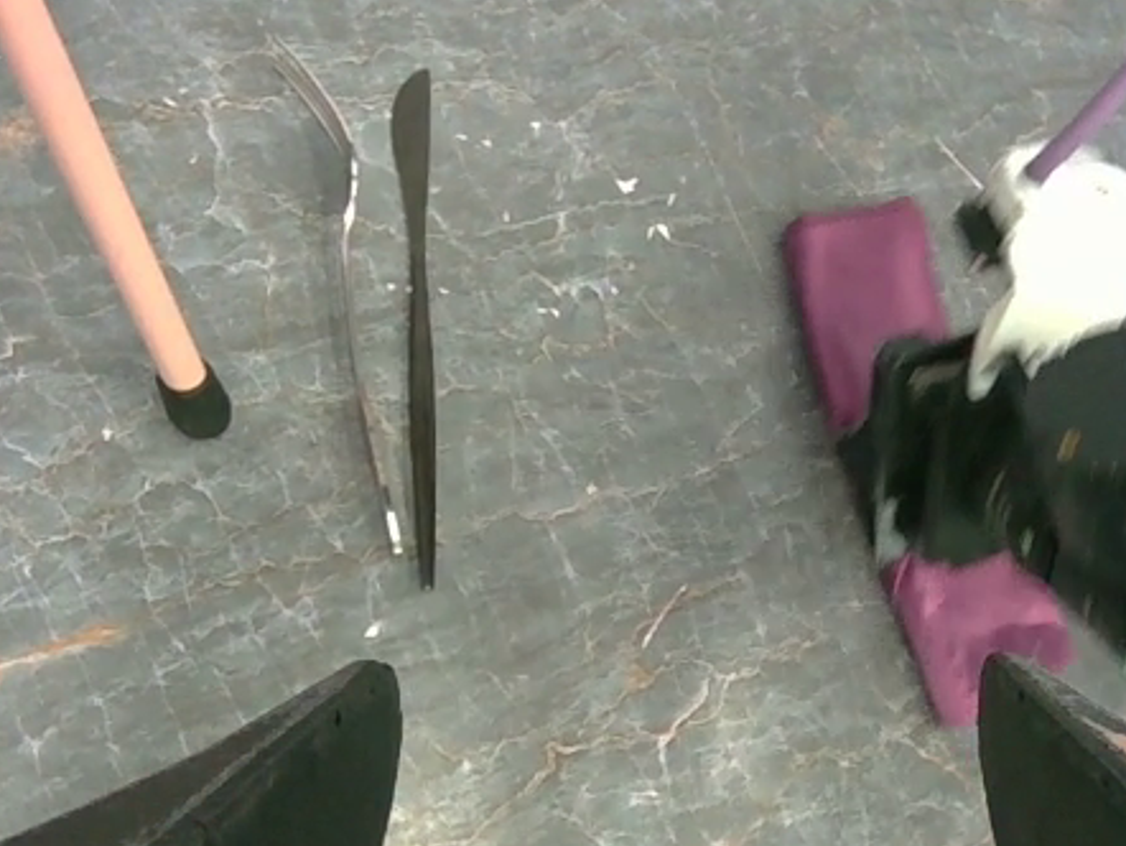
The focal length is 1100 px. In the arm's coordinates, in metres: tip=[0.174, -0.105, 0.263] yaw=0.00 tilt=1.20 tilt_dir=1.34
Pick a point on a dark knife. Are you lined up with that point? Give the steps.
Dark knife: at (413, 103)
Where the gripper would land, going straight down: (291, 774)
Offset right in the picture ≈ 0.022 m
Offset up in the picture ≈ 0.261 m
Picture right, in the arm's axes = (cos(yaw), sin(yaw)) = (cos(0.00), sin(0.00)) = (1.000, 0.000)
Picture up, in the arm's axes = (-sin(yaw), cos(yaw)) = (0.000, 1.000)
Move = offset right × picture right + offset up × picture up = 0.022 × (1.000, 0.000) + 0.261 × (0.000, 1.000) = (0.022, 0.261) m
New position = tip + move = (0.174, -0.105) + (0.022, 0.261) = (0.196, 0.156) m
Distance to move = √(0.022² + 0.261²) = 0.262 m
Lined up (within 0.02 m)? 0.262 ≥ 0.02, so no
